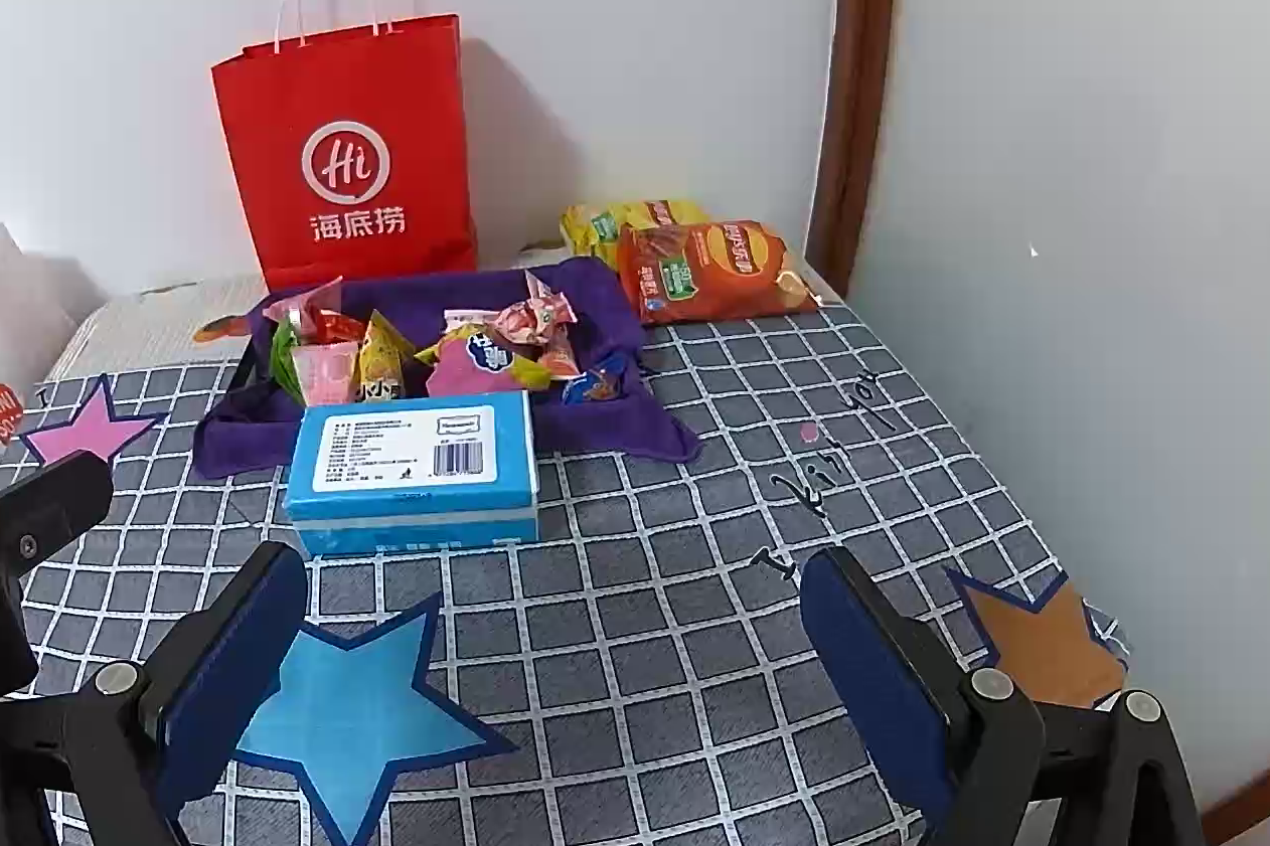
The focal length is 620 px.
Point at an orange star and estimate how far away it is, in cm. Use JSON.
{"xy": [1043, 642], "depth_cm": 28.5}
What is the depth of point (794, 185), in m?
0.764
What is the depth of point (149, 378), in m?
0.518
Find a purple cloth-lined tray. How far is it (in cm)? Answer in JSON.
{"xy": [249, 429], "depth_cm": 42.4}
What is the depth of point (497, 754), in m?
0.274
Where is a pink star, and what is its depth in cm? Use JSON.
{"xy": [103, 434], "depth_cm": 46.5}
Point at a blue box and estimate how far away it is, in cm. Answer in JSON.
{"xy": [405, 474], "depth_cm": 36.3}
